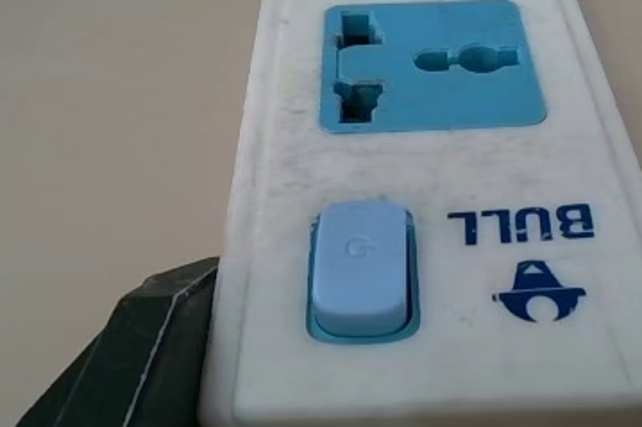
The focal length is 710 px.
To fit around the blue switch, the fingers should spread 0.011 m.
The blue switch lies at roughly 0.080 m from the camera.
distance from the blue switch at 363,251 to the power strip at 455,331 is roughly 0.014 m
